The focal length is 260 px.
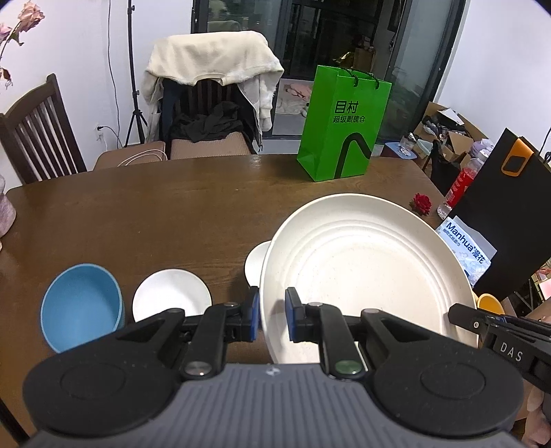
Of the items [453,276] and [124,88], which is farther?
[124,88]

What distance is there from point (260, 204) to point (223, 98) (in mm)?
914

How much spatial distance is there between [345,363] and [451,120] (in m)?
2.843

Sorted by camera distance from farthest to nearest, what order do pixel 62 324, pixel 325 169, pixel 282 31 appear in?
pixel 282 31
pixel 325 169
pixel 62 324

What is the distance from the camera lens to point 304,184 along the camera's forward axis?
2.014ft

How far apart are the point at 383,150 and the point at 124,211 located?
2.149 metres

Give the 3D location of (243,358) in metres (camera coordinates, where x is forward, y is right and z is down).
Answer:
(0.337, -0.044, 0.185)

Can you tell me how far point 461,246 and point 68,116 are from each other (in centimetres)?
156.2

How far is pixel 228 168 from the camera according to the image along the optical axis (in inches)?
24.40

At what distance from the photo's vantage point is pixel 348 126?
0.541m

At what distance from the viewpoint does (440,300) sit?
0.621 feet

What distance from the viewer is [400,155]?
1.941 meters

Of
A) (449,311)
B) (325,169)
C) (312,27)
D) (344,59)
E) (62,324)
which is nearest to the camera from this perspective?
(449,311)

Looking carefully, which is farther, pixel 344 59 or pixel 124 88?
pixel 344 59

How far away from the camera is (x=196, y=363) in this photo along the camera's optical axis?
0.061 metres

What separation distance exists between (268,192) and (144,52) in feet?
4.564

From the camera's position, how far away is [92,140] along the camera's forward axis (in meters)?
1.173

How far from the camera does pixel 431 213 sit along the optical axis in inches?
24.28

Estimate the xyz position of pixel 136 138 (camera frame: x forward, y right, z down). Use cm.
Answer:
(153.1, -95.9, -63.9)

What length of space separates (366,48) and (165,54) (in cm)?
332.1

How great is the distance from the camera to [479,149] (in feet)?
5.000

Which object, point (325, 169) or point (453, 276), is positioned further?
point (325, 169)

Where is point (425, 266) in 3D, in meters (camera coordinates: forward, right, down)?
(0.206, 0.140, 0.034)
